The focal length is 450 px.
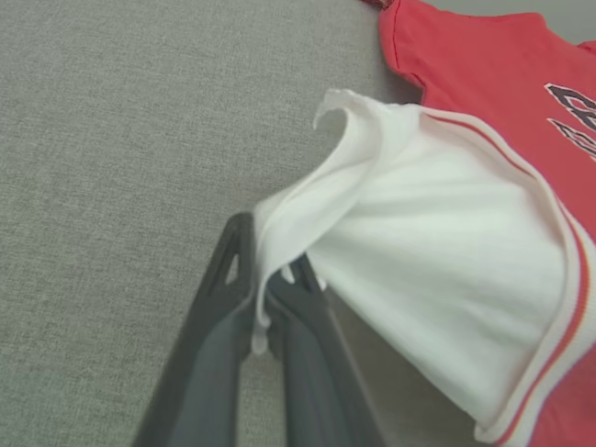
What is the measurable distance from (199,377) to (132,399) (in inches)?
4.55

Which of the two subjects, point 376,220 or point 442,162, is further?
point 442,162

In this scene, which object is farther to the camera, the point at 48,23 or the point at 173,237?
the point at 48,23

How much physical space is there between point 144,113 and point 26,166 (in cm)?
6.7

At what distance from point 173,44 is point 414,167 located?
0.202m

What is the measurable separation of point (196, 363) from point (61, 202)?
0.159 metres

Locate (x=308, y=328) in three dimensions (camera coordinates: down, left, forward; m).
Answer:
(0.017, -0.002, 0.076)

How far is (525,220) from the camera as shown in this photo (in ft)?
0.464

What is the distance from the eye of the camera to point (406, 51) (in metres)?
0.306

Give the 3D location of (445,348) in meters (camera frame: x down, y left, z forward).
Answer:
(0.034, -0.040, 0.131)

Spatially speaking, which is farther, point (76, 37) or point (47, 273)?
point (76, 37)

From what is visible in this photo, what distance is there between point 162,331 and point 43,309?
1.87 inches

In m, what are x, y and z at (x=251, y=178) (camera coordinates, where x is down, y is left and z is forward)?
(-0.023, 0.024, 0.225)

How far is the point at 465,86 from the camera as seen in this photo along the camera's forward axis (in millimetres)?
295

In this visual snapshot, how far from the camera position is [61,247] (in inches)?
7.15

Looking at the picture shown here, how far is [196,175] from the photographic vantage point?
21.8 cm

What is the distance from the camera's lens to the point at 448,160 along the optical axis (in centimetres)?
14.8

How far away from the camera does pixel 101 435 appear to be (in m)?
0.154

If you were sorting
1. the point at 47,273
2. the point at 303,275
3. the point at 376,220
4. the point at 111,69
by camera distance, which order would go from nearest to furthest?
the point at 303,275, the point at 376,220, the point at 47,273, the point at 111,69

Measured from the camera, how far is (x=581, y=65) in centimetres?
37.2

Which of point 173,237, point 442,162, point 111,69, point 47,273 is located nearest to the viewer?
point 442,162

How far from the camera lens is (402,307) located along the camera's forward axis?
0.127m
